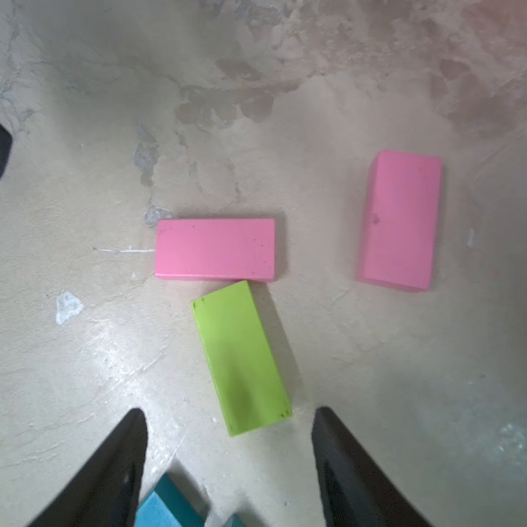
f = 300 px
(1) how much left or right till im lined up with the small teal block at (165, 509)
Reply in plain English.
Solution: Close to 2.9 centimeters to the left.
(2) Still short of the small teal block at (165, 509) after the jaws advance 2.1 centimeters straight ahead?
Solution: No
(3) vertical offset of the small teal block at (165, 509) from the tool axis in the gripper's frame? Reply in plain English.
Solution: Moving 6.2 centimeters down aligns it.
